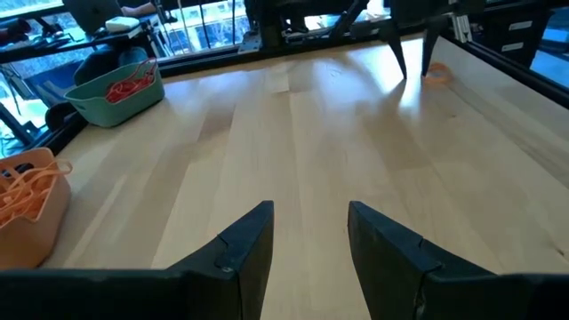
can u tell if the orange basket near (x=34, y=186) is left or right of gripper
Left

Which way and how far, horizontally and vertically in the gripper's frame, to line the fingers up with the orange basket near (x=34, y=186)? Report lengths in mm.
Left 296 mm / down 79 mm

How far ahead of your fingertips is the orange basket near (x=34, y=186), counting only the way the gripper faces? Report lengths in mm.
195 mm

